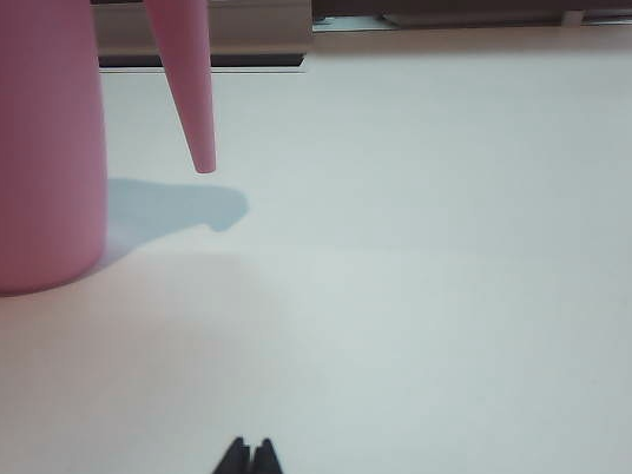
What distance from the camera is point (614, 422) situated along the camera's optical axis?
231mm

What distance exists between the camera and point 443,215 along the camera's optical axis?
36.7 centimetres

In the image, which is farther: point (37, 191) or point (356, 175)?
point (356, 175)

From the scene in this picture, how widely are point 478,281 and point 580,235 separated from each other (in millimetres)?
82

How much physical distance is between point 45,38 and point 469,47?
0.52m

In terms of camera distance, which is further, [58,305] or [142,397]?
[58,305]

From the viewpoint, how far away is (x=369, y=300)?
0.30 m

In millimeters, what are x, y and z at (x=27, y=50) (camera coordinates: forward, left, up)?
(244, 131, 85)

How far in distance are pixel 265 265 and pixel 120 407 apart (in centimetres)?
12.0

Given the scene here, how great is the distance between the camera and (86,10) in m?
0.27

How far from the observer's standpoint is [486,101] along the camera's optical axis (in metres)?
0.52

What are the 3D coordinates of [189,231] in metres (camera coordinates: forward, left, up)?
(0.369, 0.088, 0.004)

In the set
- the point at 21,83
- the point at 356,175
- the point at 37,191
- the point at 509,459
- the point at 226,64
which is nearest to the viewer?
the point at 509,459

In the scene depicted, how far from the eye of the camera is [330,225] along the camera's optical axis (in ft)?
1.20

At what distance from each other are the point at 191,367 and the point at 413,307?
0.403 feet

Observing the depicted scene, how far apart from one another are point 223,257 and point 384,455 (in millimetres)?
168

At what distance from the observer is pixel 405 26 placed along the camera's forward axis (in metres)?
0.73

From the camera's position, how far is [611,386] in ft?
0.81

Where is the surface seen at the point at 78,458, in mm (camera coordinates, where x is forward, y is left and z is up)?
(230, 104, -96)

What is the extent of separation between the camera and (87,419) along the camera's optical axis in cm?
24.6

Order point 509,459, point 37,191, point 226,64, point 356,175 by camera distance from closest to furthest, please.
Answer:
point 509,459 → point 37,191 → point 356,175 → point 226,64

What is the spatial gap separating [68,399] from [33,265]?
0.10 m

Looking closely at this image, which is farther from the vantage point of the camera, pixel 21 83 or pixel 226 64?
pixel 226 64
